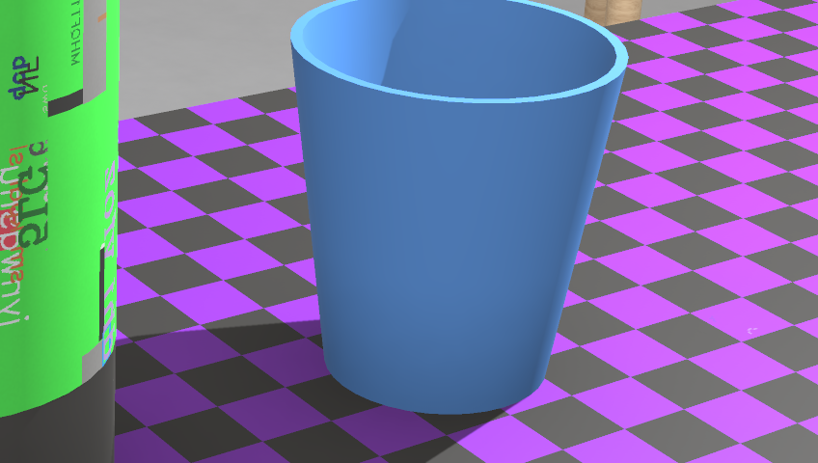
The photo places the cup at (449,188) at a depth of 545 mm.
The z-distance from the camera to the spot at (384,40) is 606 mm.
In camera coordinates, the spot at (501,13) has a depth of 608 mm.
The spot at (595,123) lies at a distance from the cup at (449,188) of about 41 mm.
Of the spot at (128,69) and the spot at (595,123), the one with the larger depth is the spot at (128,69).
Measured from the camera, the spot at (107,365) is 512 mm away.
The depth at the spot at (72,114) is 470 mm.
